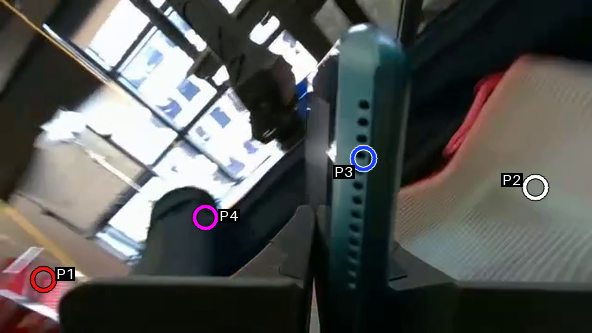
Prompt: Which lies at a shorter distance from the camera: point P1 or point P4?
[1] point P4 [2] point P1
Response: [1]

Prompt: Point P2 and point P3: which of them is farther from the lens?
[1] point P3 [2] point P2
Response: [2]

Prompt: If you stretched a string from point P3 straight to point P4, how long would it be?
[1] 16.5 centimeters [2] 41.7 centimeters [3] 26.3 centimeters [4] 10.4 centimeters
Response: [3]

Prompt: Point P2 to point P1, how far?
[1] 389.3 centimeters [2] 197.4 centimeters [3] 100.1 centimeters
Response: [1]

